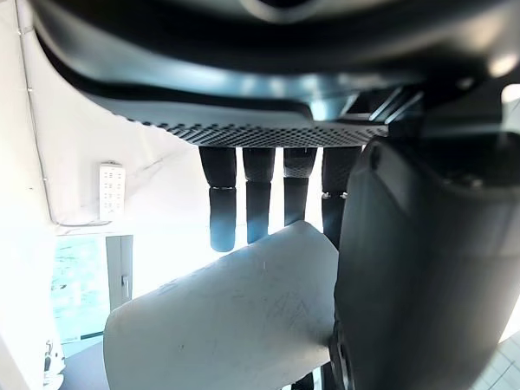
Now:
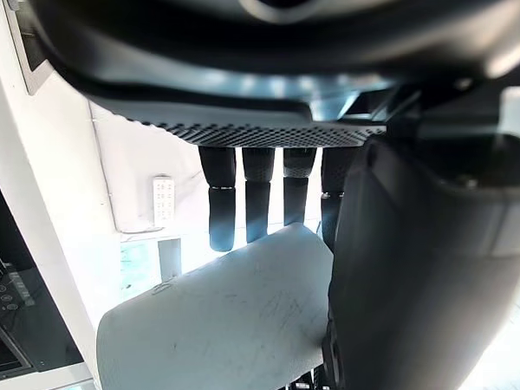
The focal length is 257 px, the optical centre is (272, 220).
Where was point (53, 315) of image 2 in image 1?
out of view
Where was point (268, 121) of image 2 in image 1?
on the gripper
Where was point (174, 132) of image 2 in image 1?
on the gripper
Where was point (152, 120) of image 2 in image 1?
on the gripper
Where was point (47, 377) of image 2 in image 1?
out of view
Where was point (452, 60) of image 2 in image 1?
on the gripper
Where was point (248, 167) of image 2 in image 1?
on the gripper
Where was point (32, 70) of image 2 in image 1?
out of view
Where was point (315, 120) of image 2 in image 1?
on the gripper
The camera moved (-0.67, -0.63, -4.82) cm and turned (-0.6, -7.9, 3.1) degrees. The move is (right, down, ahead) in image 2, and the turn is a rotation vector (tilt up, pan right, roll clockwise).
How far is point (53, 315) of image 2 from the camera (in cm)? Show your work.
In image 1: out of view, so can't triangulate
Depth ≈ 46.6 cm
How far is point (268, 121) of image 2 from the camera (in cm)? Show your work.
In image 1: it moves with the camera, so can't triangulate
Depth ≈ 6.1 cm
